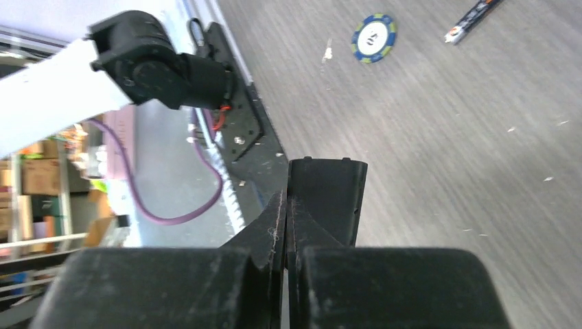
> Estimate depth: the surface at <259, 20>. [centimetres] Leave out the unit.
35.7
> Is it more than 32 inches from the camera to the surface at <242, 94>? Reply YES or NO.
NO
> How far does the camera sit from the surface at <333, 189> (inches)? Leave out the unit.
5.6
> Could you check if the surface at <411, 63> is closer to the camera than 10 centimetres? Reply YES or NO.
NO
